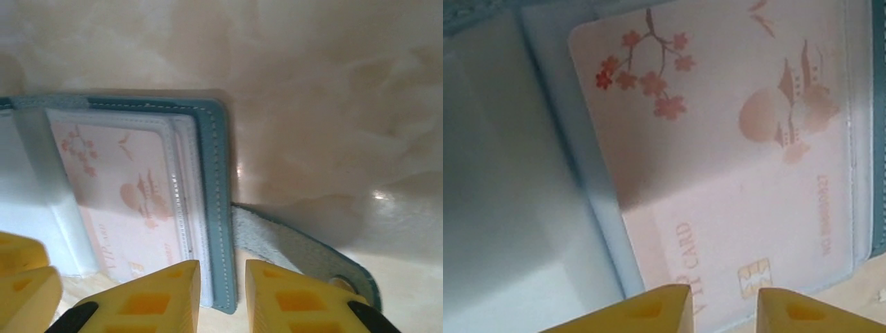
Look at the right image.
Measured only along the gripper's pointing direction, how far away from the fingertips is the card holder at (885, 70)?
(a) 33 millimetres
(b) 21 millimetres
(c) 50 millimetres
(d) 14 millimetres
(c) 50 millimetres
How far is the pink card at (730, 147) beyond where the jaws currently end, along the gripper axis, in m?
0.030 metres
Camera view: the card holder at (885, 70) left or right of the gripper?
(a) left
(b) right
(b) right
